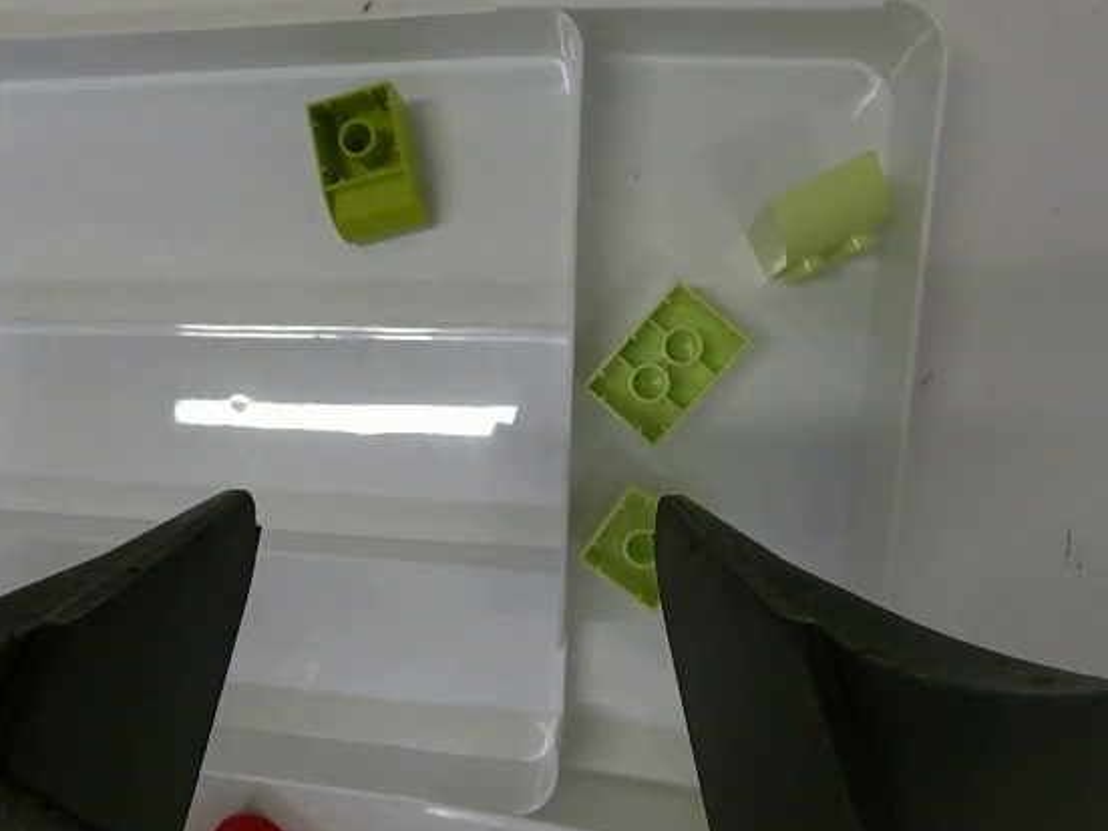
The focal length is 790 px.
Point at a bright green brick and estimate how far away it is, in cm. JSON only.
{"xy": [686, 345], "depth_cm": 26.3}
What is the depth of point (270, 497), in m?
0.309
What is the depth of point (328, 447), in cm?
30.4
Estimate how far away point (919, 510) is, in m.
0.269
